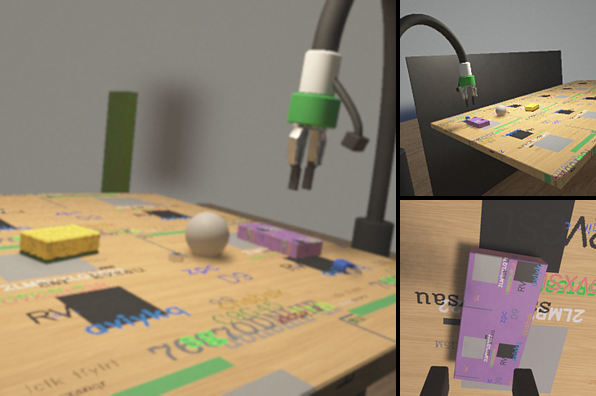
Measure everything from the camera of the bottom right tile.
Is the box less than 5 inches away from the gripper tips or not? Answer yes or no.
Yes
